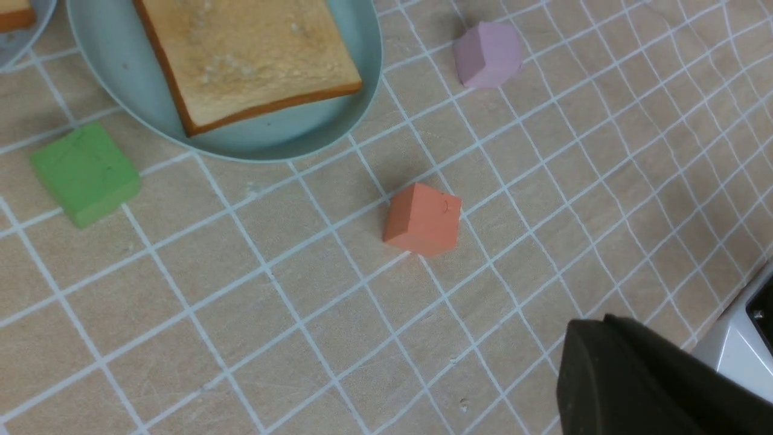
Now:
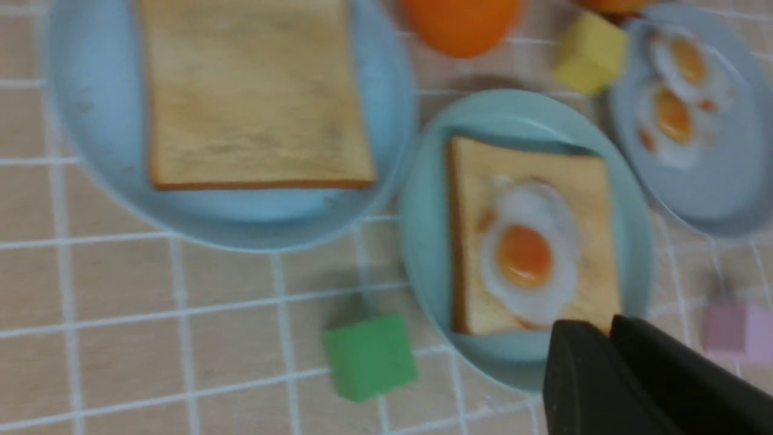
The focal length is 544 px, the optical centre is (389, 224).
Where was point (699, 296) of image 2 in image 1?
[446, 42]
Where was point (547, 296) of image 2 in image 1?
[271, 72]
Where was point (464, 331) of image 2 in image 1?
[194, 130]
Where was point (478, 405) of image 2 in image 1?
[243, 193]
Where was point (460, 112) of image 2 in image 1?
out of view
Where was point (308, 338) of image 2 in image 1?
[24, 186]
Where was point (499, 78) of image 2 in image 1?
out of view
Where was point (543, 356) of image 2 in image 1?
[299, 134]
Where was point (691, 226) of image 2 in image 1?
out of view
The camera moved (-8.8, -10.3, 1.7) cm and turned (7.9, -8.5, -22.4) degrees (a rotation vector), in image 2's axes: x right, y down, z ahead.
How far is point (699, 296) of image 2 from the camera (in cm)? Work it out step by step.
Match in image 1: (446, 42)
Lens distortion: small
Without the rotation = (446, 42) rotated by (-7.9, 8.5, 22.4) degrees = (576, 166)
Disparity in y = 166 - 296 = -130 px
Pixels from centre = 166 - 224 = -58 px
Depth = (focal length * move down - pixels from centre * move ahead) / disparity = (544 * (-10.3) - (-58) * 1.7) / (-130) = (-5603.2 - (-98.6)) / (-130) = -5504.6 / (-130) = 42.3 cm
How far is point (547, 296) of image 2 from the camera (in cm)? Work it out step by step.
Match in image 1: (271, 72)
Lens distortion: small
Without the rotation = (271, 72) rotated by (-7.9, 8.5, 22.4) degrees = (403, 134)
Disparity in y = 134 - 296 = -162 px
Pixels from centre = 134 - 224 = -90 px
Depth = (focal length * move down - pixels from centre * move ahead) / disparity = (544 * (-10.3) - (-90) * 1.7) / (-162) = (-5603.2 - (-153)) / (-162) = -5450.2 / (-162) = 33.6 cm
